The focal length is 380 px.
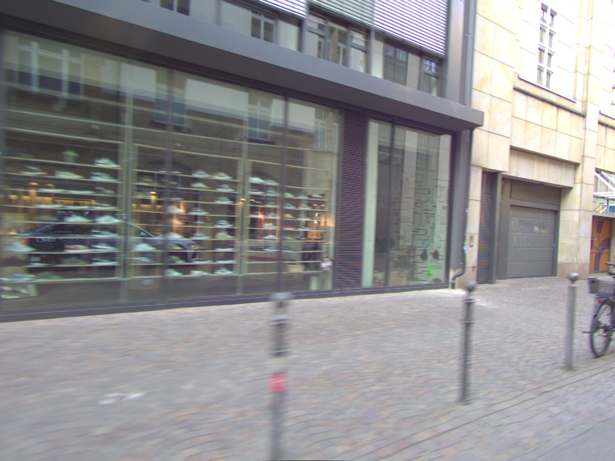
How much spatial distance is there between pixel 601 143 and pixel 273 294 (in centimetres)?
1421

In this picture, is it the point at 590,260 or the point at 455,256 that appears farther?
the point at 590,260

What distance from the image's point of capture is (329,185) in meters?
7.96

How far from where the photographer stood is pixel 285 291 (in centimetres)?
710

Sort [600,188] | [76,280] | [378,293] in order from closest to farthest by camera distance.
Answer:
[76,280], [378,293], [600,188]

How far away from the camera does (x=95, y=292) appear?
554cm

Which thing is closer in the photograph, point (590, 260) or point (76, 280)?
point (76, 280)

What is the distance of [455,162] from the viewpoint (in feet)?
31.0

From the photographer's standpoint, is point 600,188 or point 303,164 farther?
point 600,188

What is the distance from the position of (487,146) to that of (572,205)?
5370mm

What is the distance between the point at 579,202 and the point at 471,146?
620cm

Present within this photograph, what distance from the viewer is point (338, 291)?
7782 millimetres

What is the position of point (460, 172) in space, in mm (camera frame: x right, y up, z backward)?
(3827, 1394, -9411)

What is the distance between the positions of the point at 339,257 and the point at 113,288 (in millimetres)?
4155

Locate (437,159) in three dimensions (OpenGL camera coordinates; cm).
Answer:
(341, 180, -990)

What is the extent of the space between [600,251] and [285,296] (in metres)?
16.4

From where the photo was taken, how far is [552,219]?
44.9ft

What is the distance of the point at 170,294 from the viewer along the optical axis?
6.38 meters

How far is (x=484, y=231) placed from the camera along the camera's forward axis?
1087 centimetres

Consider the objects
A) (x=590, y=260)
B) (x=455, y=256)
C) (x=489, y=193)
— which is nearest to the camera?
(x=455, y=256)

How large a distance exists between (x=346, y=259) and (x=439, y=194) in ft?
11.5

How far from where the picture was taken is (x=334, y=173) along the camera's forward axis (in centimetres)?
770

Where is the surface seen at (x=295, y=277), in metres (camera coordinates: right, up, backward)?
(-0.28, -1.08, -8.93)
